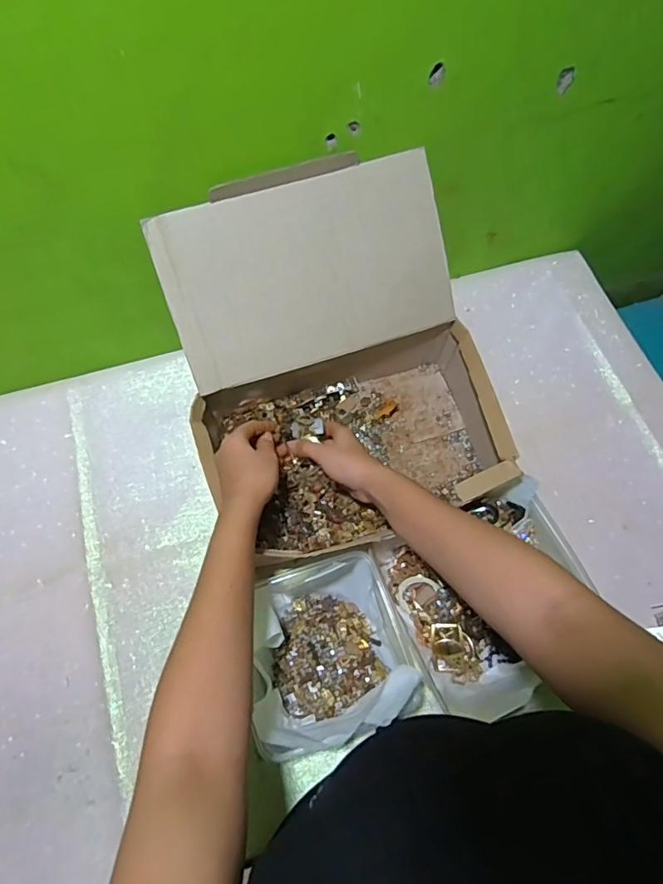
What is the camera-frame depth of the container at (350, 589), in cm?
51.4
